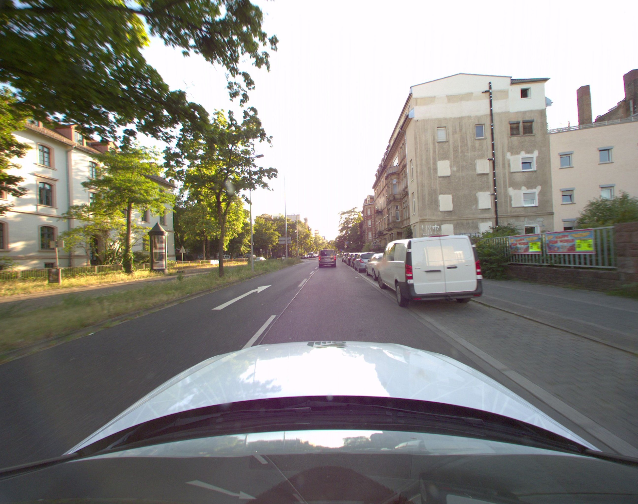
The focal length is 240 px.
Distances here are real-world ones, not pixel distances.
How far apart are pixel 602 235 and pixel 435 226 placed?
63.5 feet

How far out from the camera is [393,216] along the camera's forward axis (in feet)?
107

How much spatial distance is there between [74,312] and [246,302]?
3.91 m

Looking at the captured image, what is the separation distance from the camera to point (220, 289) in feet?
34.1

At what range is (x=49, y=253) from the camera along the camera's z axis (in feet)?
74.5

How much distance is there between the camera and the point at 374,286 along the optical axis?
10.6 metres

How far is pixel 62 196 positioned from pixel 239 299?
29.4 m

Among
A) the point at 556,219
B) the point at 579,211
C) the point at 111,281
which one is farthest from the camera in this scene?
the point at 556,219

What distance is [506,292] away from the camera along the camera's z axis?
7072 millimetres

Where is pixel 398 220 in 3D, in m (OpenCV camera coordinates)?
(10.32, -4.04, 32.66)

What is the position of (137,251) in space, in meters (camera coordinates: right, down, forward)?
(-25.47, 0.10, 32.76)

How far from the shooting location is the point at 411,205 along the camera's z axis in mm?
27589

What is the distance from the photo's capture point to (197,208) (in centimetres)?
3637

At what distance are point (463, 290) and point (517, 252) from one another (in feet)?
17.9

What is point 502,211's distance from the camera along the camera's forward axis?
24.7 meters

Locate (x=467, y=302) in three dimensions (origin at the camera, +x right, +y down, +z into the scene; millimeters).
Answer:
(3777, 1334, 6264)

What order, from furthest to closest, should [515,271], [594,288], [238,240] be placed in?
[238,240]
[515,271]
[594,288]

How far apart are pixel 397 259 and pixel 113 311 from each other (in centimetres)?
742

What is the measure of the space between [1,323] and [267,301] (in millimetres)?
5441

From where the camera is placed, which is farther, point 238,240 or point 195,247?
point 238,240

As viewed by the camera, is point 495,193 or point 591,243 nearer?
point 591,243

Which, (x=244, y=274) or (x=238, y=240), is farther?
(x=238, y=240)

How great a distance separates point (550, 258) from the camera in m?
8.05
